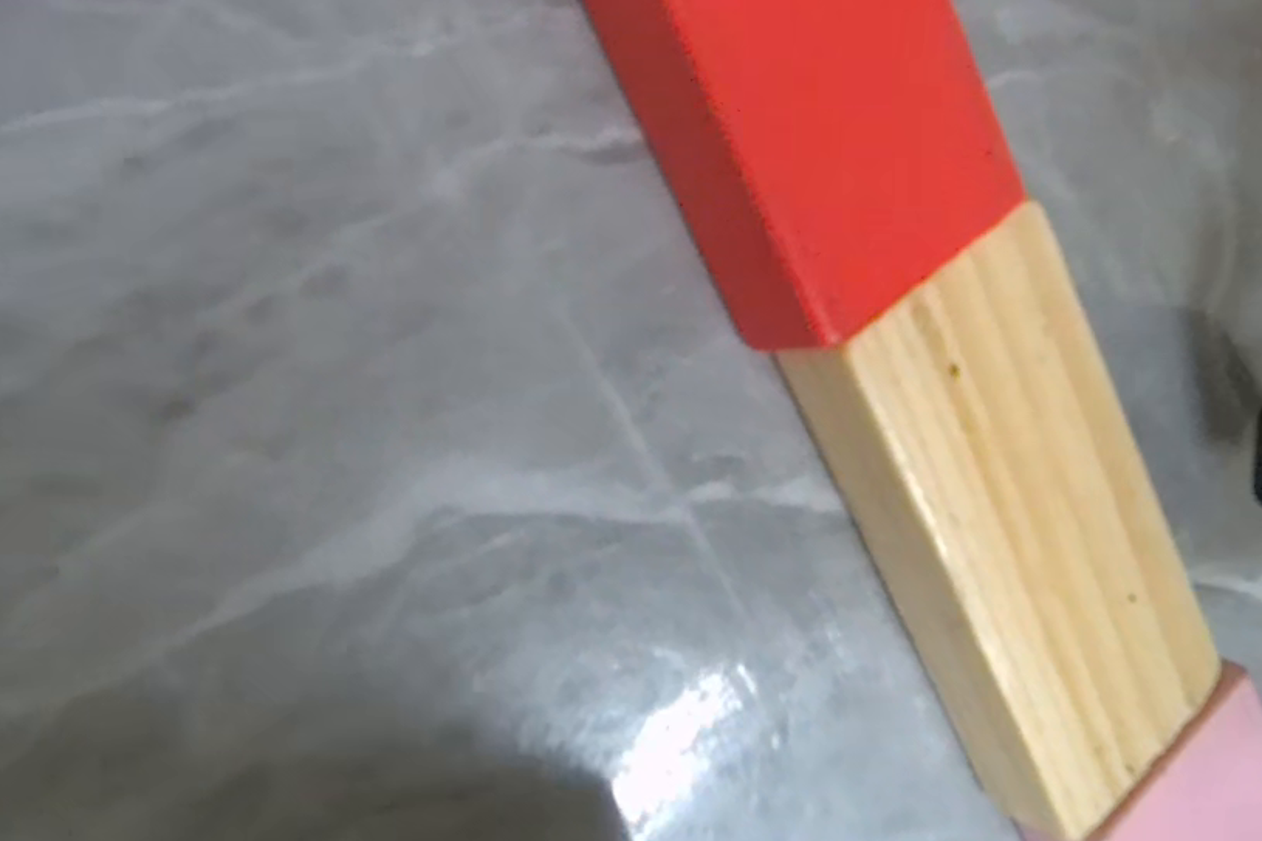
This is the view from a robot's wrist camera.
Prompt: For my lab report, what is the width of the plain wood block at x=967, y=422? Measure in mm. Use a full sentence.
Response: The plain wood block at x=967, y=422 measures 31 mm across.

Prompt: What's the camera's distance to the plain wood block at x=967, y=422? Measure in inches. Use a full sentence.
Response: The plain wood block at x=967, y=422 is at a depth of 4.1 in.

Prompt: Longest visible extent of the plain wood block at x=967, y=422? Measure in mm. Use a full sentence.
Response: The maximum extent of the plain wood block at x=967, y=422 is roughly 59 mm.

